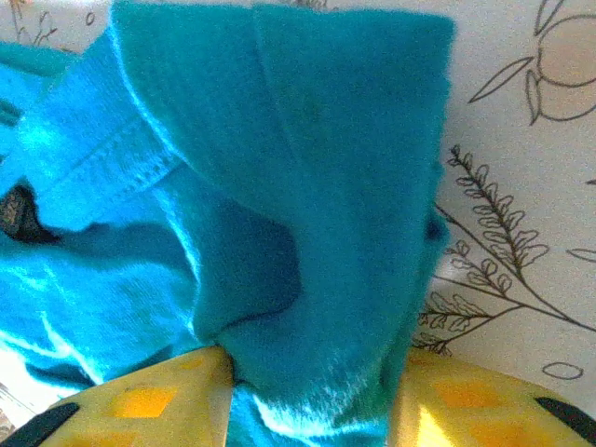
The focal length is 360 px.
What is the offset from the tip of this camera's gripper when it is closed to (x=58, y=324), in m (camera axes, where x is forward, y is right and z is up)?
(0.004, -0.067, 0.008)

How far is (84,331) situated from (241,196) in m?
0.07

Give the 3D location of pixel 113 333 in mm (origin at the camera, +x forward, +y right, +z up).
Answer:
(94, -49, -29)

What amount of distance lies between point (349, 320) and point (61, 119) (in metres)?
0.07

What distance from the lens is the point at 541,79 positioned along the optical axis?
0.168 feet

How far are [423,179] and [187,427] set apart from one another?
0.06 meters

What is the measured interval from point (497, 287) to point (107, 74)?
0.272 feet

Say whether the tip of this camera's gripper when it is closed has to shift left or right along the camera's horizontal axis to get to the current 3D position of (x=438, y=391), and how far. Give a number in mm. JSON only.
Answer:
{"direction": "right", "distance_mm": 25}

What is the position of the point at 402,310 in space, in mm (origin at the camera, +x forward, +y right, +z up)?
(69, 19, -16)

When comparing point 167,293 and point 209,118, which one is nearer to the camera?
point 209,118

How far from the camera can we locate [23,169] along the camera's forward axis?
0.08 m

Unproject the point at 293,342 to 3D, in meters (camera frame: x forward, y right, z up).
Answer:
(0.074, -0.001, -0.024)

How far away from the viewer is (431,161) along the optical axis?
2.38 inches

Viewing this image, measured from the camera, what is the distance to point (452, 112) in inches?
2.32

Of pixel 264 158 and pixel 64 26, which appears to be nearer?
pixel 264 158

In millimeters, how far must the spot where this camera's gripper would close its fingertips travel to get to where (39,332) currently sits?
76

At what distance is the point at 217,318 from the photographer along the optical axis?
8.1 cm

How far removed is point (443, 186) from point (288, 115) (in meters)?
0.03

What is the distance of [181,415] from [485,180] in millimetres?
64

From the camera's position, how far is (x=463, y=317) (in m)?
0.07

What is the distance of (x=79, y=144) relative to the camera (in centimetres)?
7.5

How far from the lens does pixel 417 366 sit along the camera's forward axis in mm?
76

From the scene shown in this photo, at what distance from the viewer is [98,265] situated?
86 millimetres
